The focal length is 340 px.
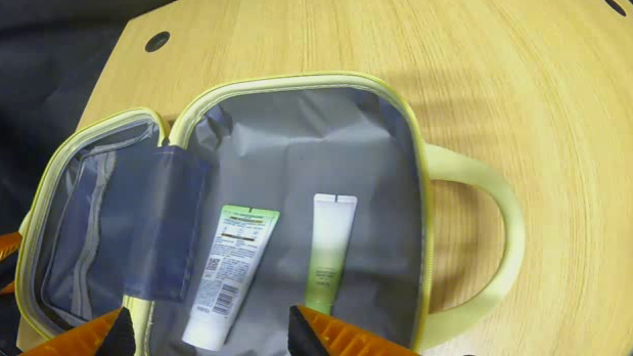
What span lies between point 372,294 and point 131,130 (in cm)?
33.0

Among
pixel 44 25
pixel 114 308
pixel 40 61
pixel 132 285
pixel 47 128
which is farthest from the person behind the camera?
pixel 47 128

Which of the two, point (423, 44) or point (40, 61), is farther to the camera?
point (40, 61)

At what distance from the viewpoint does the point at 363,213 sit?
27.7 cm

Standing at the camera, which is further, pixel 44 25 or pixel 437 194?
pixel 44 25

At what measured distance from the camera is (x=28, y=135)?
615 millimetres

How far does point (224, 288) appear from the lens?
0.26 meters

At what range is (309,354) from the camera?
0.367 ft

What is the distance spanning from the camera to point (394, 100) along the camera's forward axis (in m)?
0.24

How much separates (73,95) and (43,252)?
54.2 centimetres

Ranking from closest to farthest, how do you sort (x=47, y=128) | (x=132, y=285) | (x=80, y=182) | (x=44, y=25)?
1. (x=132, y=285)
2. (x=80, y=182)
3. (x=44, y=25)
4. (x=47, y=128)

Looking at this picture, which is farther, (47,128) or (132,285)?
(47,128)

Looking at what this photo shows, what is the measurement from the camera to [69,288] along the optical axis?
0.28 metres

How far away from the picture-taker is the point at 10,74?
1.536 ft

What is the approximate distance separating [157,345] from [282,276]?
0.416ft

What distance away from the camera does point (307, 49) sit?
1.267 feet

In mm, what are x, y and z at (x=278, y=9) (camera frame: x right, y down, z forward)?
(-36, -280, 433)

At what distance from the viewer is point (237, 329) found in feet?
0.85

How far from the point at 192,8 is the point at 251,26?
0.17 m

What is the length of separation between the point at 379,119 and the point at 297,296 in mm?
179

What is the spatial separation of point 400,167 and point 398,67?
144 millimetres

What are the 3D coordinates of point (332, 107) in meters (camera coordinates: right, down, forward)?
(0.017, -0.068, 0.285)

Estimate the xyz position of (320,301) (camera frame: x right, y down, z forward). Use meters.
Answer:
(0.009, 0.111, 0.253)
